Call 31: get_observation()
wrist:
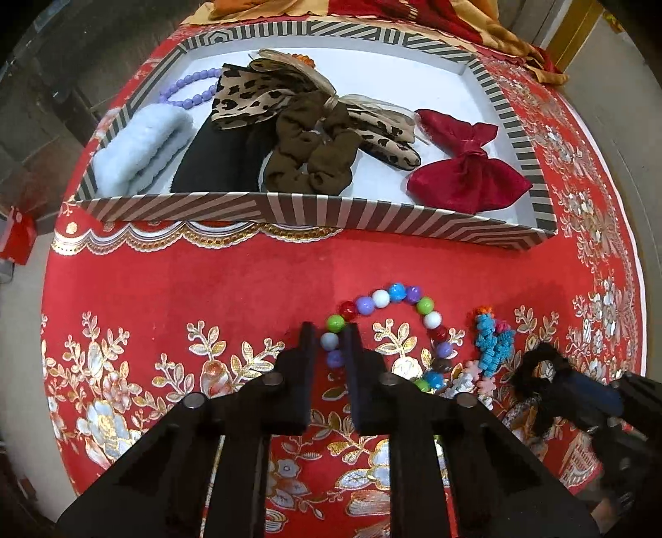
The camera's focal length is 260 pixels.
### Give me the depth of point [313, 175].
around 116 mm

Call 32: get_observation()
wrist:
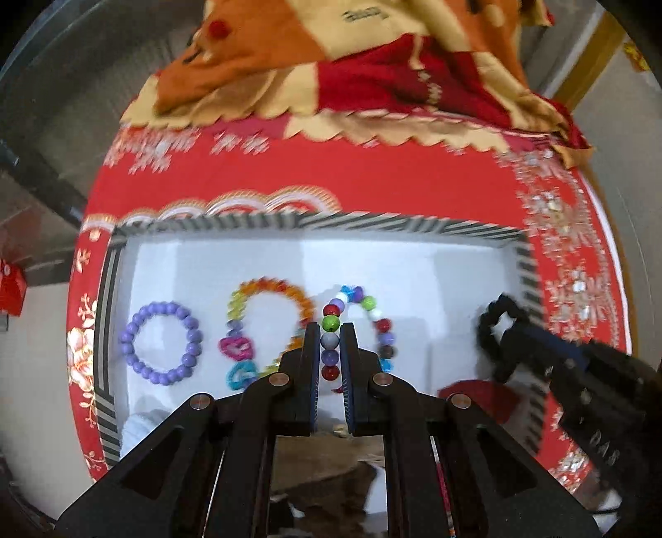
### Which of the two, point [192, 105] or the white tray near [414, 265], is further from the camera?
point [192, 105]

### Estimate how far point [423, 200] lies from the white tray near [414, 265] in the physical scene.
around 66 mm

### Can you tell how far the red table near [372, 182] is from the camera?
around 209 mm

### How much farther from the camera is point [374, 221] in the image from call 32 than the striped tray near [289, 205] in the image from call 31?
44 mm

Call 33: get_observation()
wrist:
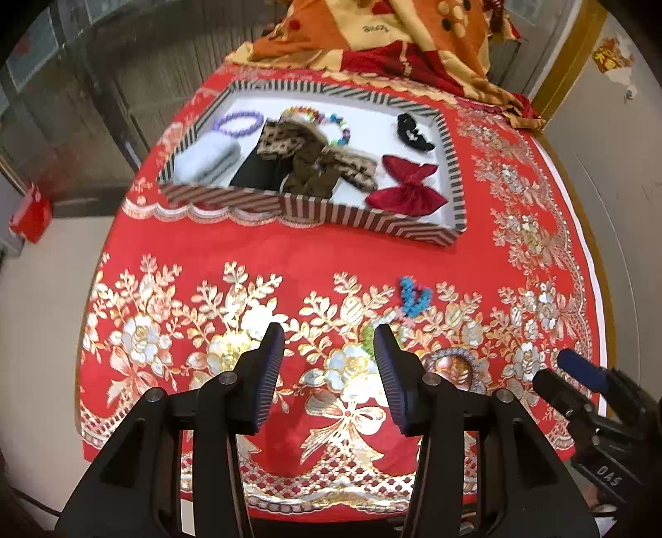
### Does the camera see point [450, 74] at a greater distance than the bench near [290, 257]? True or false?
true

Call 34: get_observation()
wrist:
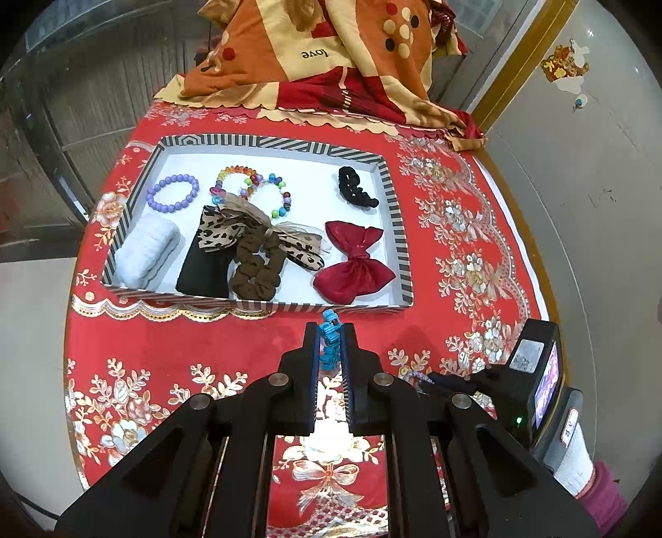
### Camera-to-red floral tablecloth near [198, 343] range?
around 223 mm

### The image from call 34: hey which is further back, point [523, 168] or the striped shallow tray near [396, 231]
point [523, 168]

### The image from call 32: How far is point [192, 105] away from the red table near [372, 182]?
around 227 mm

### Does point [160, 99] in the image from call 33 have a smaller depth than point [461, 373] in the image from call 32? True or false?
false

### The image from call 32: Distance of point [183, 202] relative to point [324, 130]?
around 147 mm

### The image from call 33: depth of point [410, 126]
around 287 mm

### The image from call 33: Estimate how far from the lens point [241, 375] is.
around 82 mm

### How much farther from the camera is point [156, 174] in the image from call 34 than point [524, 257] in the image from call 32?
114 mm

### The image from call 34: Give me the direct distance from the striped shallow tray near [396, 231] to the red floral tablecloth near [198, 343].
around 258 mm

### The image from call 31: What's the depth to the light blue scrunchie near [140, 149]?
around 118 mm

